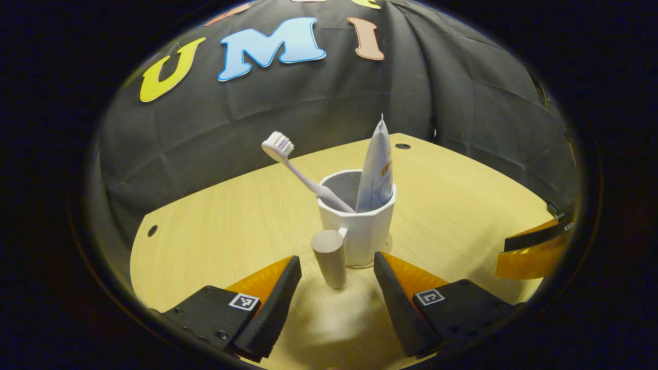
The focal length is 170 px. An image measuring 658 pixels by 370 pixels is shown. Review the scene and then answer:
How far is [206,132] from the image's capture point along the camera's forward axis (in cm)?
45.9

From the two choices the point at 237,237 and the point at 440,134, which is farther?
the point at 440,134

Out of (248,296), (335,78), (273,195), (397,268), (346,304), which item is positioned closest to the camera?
(248,296)

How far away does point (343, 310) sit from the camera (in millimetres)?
151

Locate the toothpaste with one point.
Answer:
(377,169)

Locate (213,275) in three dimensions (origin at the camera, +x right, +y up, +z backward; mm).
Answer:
(-207, -180, -196)

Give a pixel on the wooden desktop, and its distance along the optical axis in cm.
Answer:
(221, 230), 30.6 cm

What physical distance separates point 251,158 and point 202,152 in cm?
21.4

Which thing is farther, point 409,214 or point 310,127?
point 310,127

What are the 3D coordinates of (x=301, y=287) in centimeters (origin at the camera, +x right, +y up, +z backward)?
(-3.9, -16.0, -18.8)

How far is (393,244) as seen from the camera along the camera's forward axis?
0.761 feet

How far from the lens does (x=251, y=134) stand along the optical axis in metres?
0.548

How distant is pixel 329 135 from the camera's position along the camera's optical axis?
0.685 m

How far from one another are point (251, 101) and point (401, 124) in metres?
0.810

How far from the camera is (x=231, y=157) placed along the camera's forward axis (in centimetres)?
54.7

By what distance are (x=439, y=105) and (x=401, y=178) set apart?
89.0 centimetres

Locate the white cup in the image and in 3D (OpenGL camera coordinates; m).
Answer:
(362, 234), at (0.034, -0.056, -0.162)

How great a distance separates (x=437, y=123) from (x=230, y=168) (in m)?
1.243

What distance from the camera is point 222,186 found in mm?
492

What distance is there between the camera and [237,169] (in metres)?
0.579

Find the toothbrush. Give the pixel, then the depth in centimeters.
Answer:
(328, 195), 16.5 centimeters
